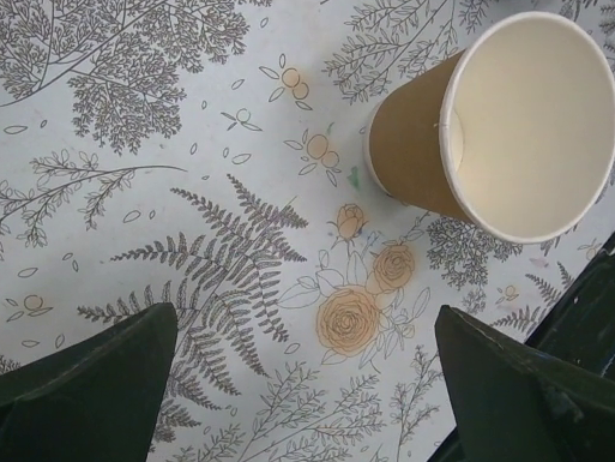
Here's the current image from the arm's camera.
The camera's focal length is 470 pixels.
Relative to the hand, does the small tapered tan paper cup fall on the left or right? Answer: To grasp the small tapered tan paper cup, the jaws have to slide right.
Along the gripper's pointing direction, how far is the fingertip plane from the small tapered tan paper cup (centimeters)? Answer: In the gripper's forward direction, the gap from the tips to the small tapered tan paper cup measures 12.8 cm.
